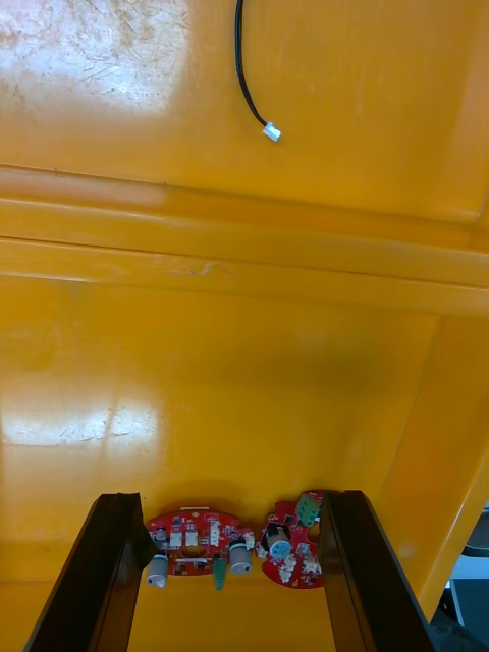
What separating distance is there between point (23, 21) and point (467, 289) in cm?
22.9

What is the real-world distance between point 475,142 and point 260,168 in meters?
0.117

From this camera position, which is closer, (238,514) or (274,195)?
(274,195)

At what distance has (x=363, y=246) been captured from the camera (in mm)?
163

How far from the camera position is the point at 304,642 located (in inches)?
11.89

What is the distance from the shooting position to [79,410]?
0.827ft

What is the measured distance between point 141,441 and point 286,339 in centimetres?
11.8

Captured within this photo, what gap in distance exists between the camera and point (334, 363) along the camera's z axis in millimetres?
257

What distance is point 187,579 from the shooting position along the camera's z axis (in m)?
0.321

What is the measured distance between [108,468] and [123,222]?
18.8cm

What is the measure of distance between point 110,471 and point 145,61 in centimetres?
24.5

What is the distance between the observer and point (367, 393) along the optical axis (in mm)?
269

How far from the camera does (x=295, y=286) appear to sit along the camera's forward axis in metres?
0.167

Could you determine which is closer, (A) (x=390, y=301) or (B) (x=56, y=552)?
(A) (x=390, y=301)

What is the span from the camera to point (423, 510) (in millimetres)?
260

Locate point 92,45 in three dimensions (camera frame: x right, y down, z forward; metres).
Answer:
(-0.065, -0.124, 0.181)

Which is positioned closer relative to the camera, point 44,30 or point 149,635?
point 44,30

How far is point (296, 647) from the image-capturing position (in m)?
0.299

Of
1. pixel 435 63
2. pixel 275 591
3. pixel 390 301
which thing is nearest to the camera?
pixel 390 301

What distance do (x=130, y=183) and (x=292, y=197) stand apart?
85 mm

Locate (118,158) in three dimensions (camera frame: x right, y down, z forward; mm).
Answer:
(-58, -79, 200)

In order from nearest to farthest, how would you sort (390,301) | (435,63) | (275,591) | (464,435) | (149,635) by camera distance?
(390,301), (435,63), (464,435), (149,635), (275,591)

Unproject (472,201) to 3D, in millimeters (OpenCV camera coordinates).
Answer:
(135, -65, 225)
